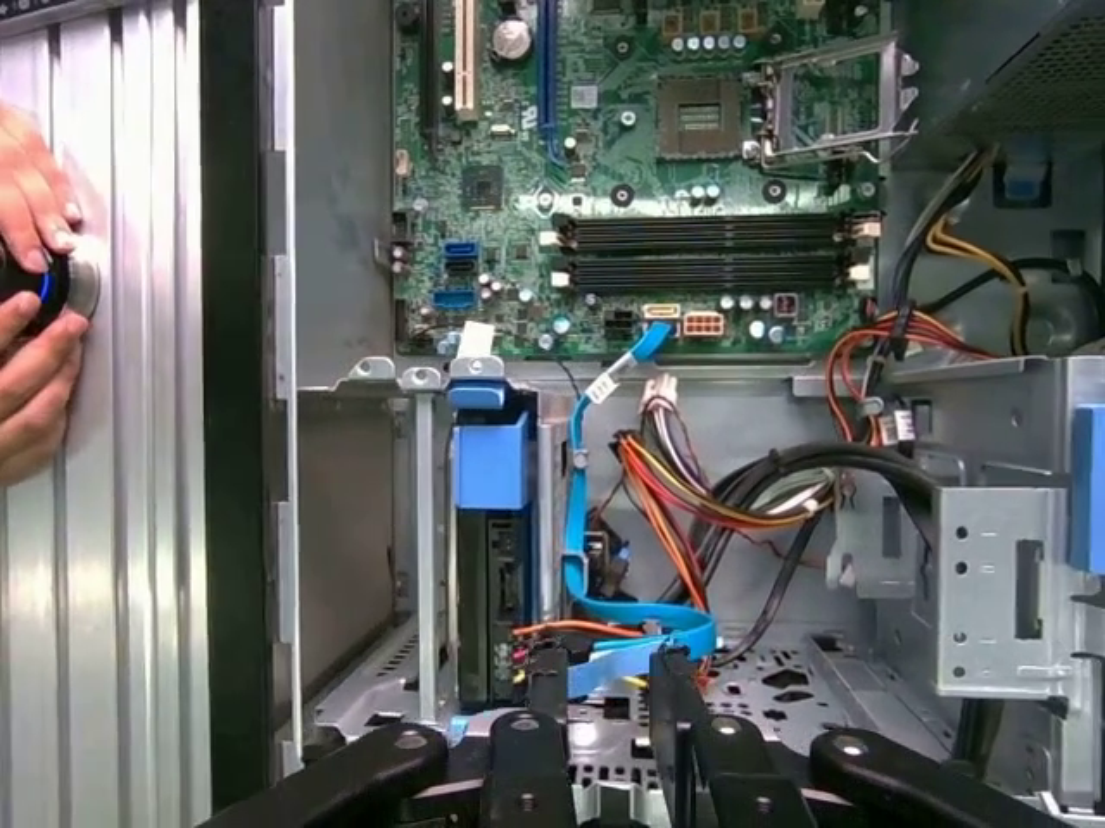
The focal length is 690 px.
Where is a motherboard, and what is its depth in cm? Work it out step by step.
Position in the image: (593, 188)
Endpoints: (394, 179), (877, 179)
Span in pixels = 877 - 394 = 483 px
True span ≈ 24.6 cm
Distance from the camera = focal length · true span / span in pixels = 690 · 24.6 / 483 = 35.1 cm
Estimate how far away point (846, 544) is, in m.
0.298
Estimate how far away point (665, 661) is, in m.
0.148
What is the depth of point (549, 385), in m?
0.360
